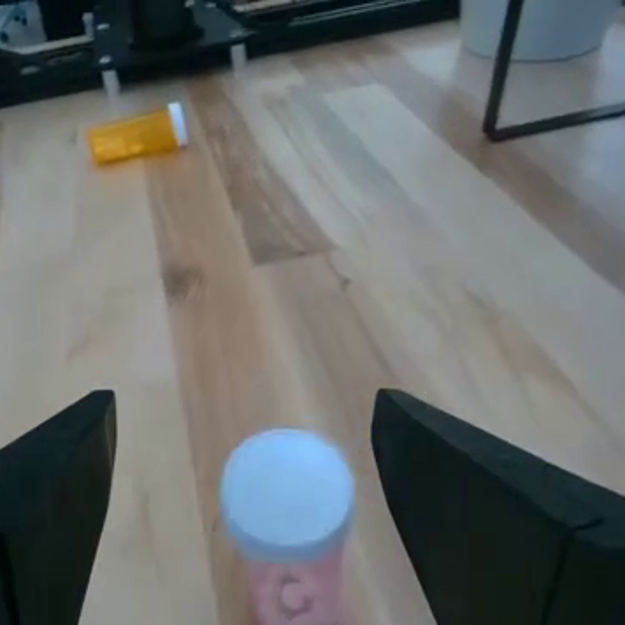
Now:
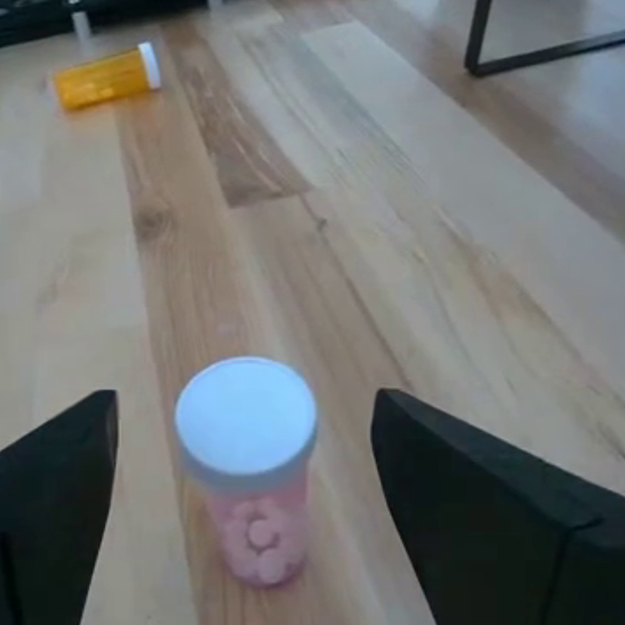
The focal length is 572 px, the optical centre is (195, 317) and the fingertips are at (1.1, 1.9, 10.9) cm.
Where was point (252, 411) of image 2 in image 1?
[290, 484]
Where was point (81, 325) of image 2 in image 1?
[113, 378]
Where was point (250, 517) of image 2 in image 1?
[282, 579]
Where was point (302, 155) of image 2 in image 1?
[326, 214]
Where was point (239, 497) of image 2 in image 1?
[275, 564]
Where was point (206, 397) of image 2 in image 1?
[249, 471]
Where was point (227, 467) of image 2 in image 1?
[267, 540]
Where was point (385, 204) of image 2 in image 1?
[407, 265]
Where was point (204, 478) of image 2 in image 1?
[245, 548]
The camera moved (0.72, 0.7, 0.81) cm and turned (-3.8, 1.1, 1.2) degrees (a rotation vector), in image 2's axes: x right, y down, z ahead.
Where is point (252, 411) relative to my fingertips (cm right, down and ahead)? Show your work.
Match in image 1: (290, 484)
Lens distortion: small
Corrected for the turn = (290, 484) rotated by (3.8, -1.1, -1.2) degrees = (280, 441)
Parallax in y = 441 - 411 = 30 px
Pixels from centre = 441 - 317 = 124 px
Depth = (focal length * move down - pixels from centre * move ahead) / parallax = (572 * 0.7 - 124 * 0.81) / 30 = (400.4 - 100.44) / 30 = 299.96 / 30 = 10.0 cm
Right of the camera = (x - centre x) * depth / focal length = (252 - 195) * 10.0 / 572 = 1.0 cm
Down from the camera = (y - centre y) * depth / focal length = (411 - 317) * 10.0 / 572 = 1.6 cm
From the fingertips = (right, down, depth) - fingertips = (1.0, 1.6, 10.0) - (1.1, 1.9, 10.9) = (-0.1, -0.3, -0.9) cm
Is that point where the fingertips would close? yes
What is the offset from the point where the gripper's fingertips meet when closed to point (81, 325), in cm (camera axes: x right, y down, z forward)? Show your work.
Match in image 1: (113, 378)
Lens distortion: small
Corrected for the turn = (113, 378) rotated by (3.8, -1.1, -1.2) degrees = (103, 342)
Parallax in x = 103 - 81 = 22 px
Pixels from centre = 103 - 195 = -92 px
Depth = (focal length * move right - pixels from centre * move ahead) / parallax = (572 * 0.72 - (-92) * 0.81) / 22 = (411.84 - (-74.52)) / 22 = 486.36 / 22 = 22.1 cm
Right of the camera = (x - centre x) * depth / focal length = (81 - 195) * 22.1 / 572 = -4.4 cm
Down from the camera = (y - centre y) * depth / focal length = (325 - 317) * 22.1 / 572 = 0.3 cm
From the fingertips = (right, down, depth) - fingertips = (-4.4, 0.3, 22.1) - (1.1, 1.9, 10.9) = (-5.5, -1.6, 11.2) cm
Is that point where the fingertips would close? no
